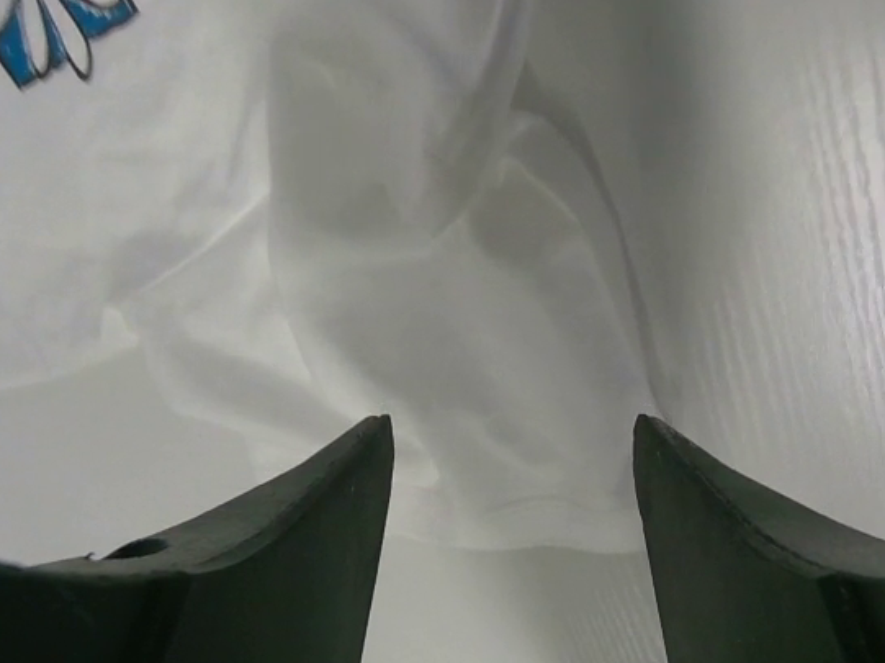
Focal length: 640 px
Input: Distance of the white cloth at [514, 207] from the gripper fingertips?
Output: roughly 8.0 cm
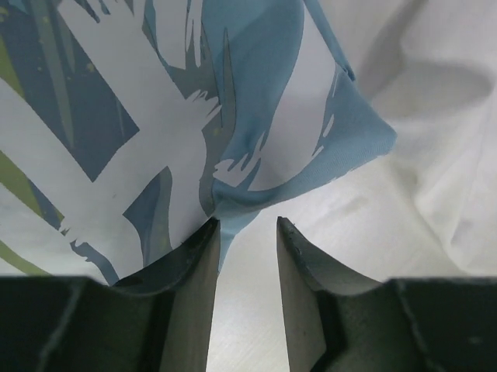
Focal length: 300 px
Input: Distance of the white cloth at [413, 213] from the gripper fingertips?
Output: roughly 11.9 cm
